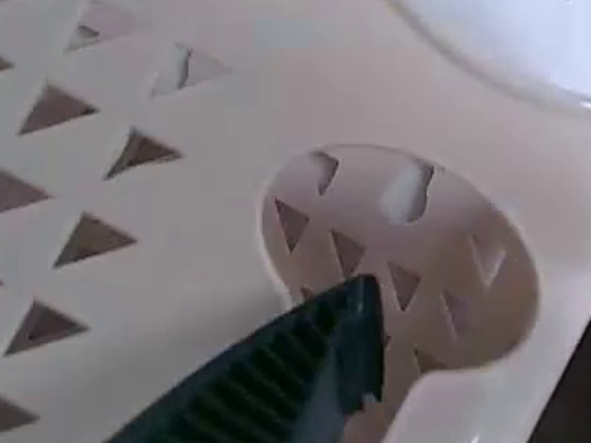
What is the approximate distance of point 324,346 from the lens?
11.7cm

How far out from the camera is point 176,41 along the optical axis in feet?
0.534

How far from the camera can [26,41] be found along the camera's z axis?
0.166 m

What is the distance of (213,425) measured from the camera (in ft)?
0.333

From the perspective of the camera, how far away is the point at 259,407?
0.104 metres
